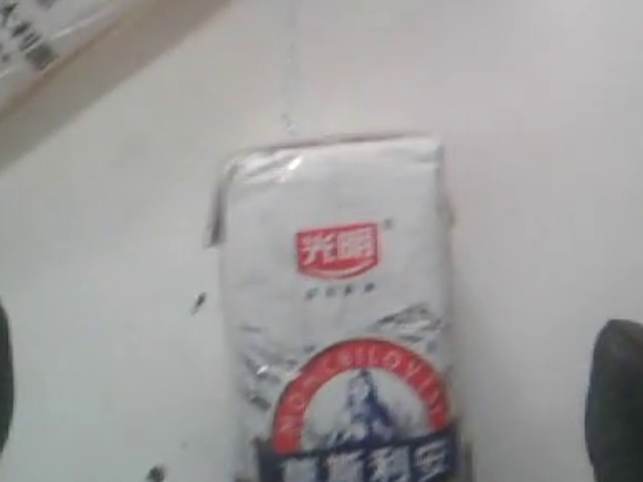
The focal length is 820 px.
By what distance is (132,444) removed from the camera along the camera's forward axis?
202mm

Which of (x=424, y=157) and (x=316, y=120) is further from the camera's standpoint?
(x=316, y=120)

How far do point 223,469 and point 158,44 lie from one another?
104 millimetres

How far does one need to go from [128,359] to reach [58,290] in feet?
0.077

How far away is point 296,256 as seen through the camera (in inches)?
6.11

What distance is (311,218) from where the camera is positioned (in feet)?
0.507

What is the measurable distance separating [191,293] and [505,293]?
0.080 m

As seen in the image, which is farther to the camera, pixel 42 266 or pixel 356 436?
pixel 42 266

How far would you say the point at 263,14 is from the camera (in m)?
0.194

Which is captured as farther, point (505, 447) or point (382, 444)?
point (505, 447)

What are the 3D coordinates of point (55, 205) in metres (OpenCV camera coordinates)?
(-0.062, -0.008, 0.192)

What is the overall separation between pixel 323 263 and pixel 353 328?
14mm

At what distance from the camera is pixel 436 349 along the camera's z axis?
0.158 meters

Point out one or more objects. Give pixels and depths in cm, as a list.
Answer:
- small blue-white carton (344,354): 15.8 cm

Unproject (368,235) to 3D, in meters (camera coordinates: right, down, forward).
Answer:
(0.009, -0.001, 0.155)

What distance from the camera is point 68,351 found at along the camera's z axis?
19.6cm

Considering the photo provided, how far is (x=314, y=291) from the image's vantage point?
0.156 meters

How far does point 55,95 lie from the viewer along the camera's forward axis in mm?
188
